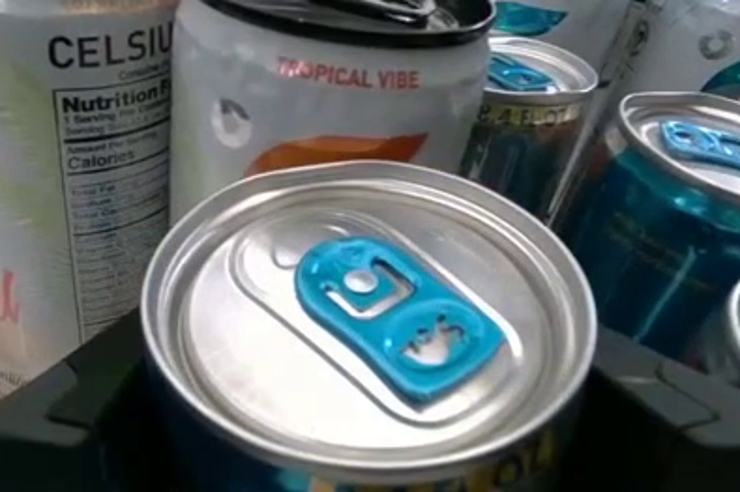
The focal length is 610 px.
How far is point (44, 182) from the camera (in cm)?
11.3
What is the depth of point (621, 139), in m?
0.117
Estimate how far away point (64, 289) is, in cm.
12.8
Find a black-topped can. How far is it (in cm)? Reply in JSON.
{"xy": [332, 49], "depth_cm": 8.5}
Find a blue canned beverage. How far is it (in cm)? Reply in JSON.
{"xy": [714, 193], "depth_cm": 10.0}
